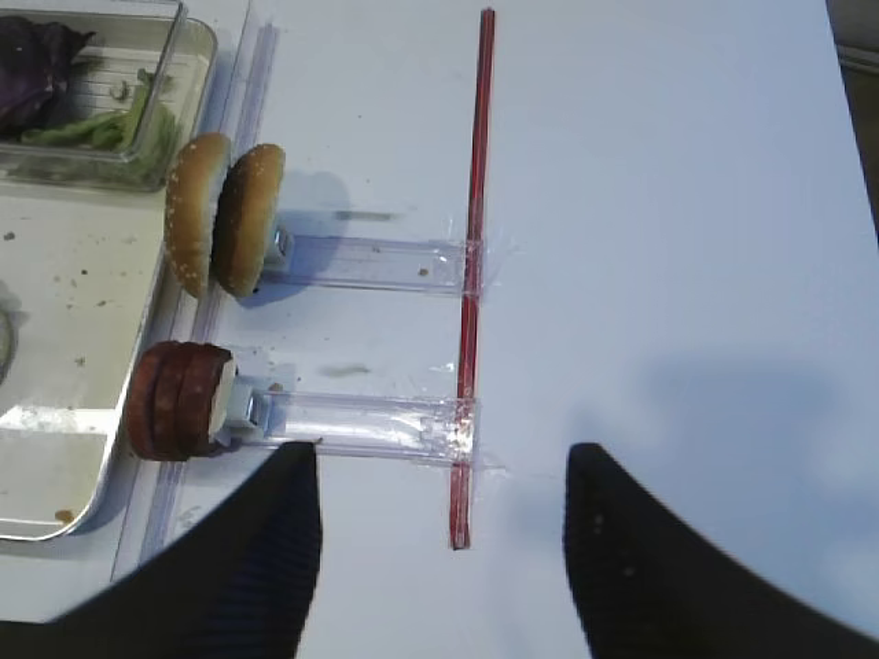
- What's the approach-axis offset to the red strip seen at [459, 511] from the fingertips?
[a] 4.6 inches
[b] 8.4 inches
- b
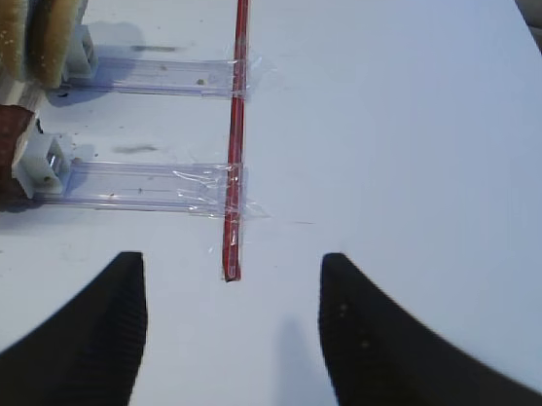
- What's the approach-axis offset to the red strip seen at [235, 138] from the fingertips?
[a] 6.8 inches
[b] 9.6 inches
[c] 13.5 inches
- b
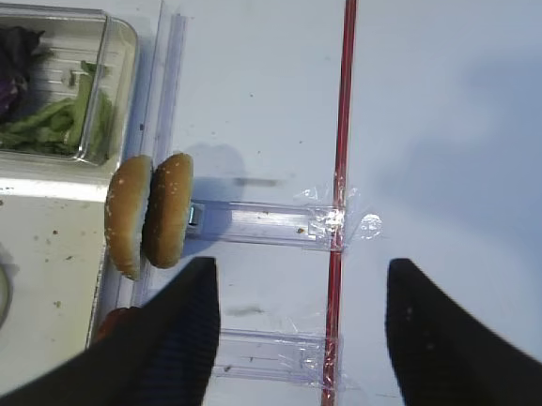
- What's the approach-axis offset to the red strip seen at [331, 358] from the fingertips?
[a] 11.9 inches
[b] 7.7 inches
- b
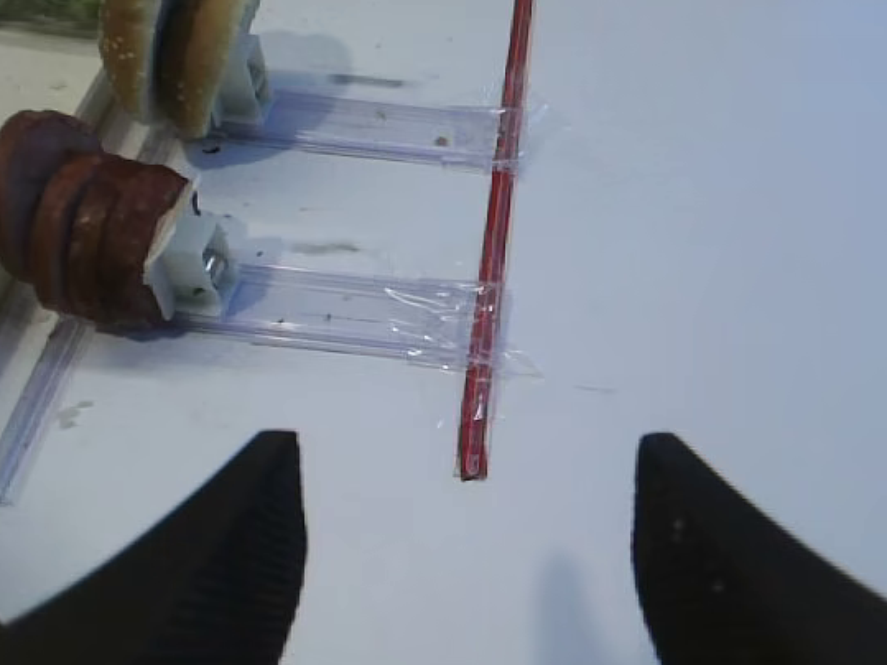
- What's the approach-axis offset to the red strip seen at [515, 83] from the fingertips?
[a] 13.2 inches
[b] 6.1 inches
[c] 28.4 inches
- a
